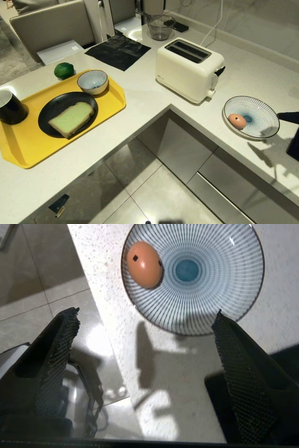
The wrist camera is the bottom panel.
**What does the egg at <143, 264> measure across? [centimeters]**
4.0 centimeters

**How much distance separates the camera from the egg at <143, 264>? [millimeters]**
261 millimeters

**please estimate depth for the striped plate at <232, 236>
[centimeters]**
28.5 centimeters

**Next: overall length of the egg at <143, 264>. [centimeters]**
5.9 centimeters

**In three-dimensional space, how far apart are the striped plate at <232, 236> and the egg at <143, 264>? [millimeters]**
130 millimeters

